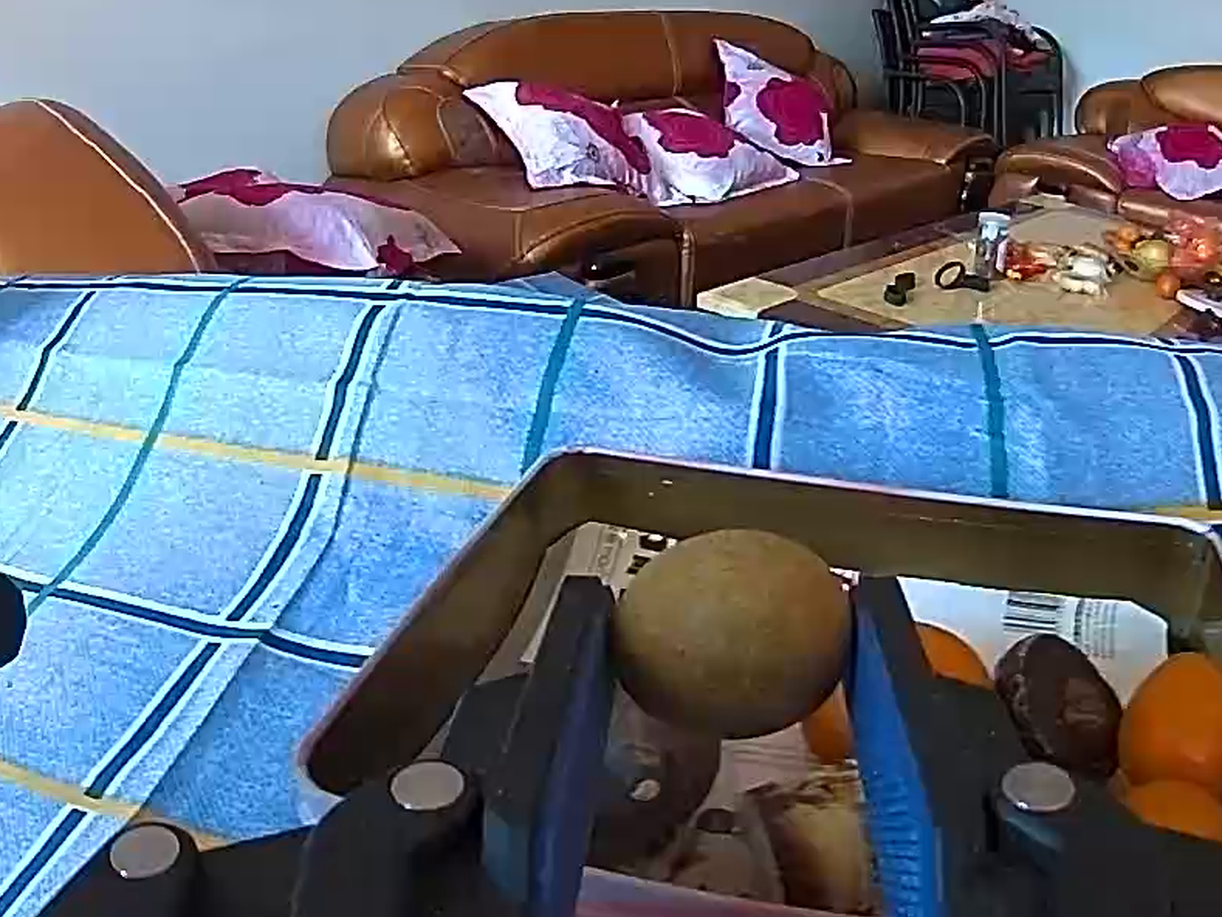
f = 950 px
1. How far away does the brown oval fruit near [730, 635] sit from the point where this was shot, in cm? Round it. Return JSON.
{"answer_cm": 11}
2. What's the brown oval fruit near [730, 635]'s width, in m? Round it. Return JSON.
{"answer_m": 0.03}
